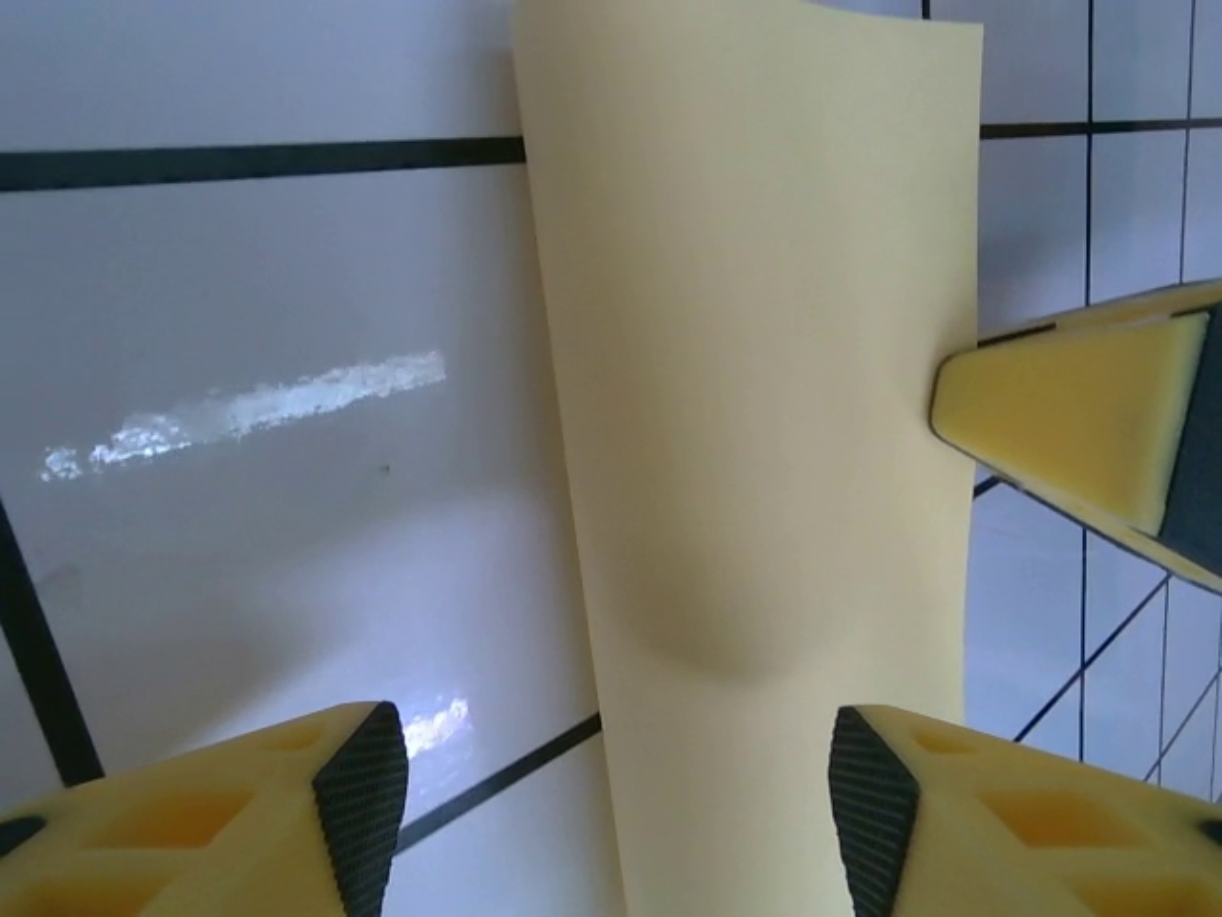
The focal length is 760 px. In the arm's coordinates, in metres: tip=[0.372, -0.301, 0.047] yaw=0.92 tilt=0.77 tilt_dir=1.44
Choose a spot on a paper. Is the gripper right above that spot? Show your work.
Paper: pixel (816, 151)
Spot straight below the gripper: (472, 657)
Error right in the picture ~ 0.041 m
Error up in the picture ~ 0.078 m
Picture right, in the arm's axes = (cos(yaw), sin(yaw)) = (cos(0.92), sin(0.92)) = (0.606, 0.796)
Picture up, in the arm's axes = (-sin(yaw), cos(yaw)) = (-0.796, 0.606)
Move = error right * picture right + error up * picture up = 0.041 * (0.606, 0.796) + 0.078 * (-0.796, 0.606) = (-0.037, 0.080) m
Target = tip + move = (0.372, -0.301) + (-0.037, 0.080) = (0.335, -0.221) m
Length of the move = sqrt((-0.037)**2 + 0.080**2) = 0.088 m
Lined up (within 0.02 m)? 0.088 >= 0.02, so no
